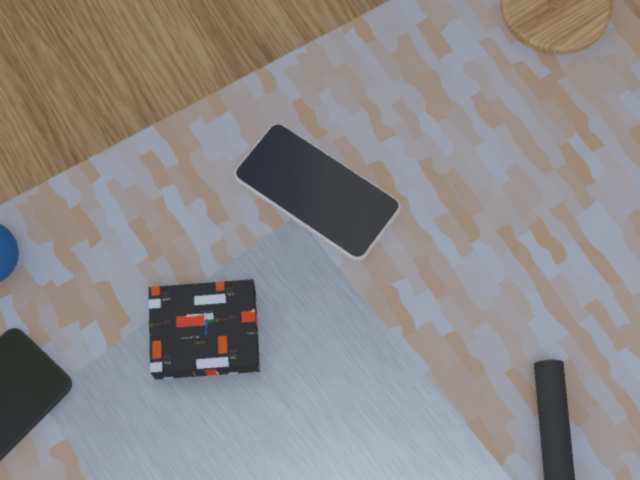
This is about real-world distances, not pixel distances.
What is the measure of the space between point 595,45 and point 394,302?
321 mm

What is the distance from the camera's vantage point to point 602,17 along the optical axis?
100.3cm

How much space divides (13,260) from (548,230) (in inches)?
18.36

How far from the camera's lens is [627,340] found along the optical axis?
909 mm

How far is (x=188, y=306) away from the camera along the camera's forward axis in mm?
895

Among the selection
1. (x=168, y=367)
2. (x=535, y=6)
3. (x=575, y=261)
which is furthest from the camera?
(x=535, y=6)

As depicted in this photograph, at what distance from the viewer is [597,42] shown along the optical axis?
101.0cm

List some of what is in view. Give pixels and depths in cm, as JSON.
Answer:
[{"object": "phone", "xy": [317, 191], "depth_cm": 95.2}]

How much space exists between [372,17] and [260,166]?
0.19 metres

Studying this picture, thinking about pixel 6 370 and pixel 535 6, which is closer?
pixel 6 370

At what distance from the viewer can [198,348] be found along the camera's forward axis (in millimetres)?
883

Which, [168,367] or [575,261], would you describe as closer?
[168,367]

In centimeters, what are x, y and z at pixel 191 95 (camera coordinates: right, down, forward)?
(-21.2, -23.8, 175.6)

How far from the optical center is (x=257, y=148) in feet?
3.17

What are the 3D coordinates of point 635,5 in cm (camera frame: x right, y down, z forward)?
(53.4, -39.7, 180.3)

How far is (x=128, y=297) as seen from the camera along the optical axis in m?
0.93

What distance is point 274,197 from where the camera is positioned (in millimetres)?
951

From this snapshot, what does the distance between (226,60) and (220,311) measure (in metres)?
0.96
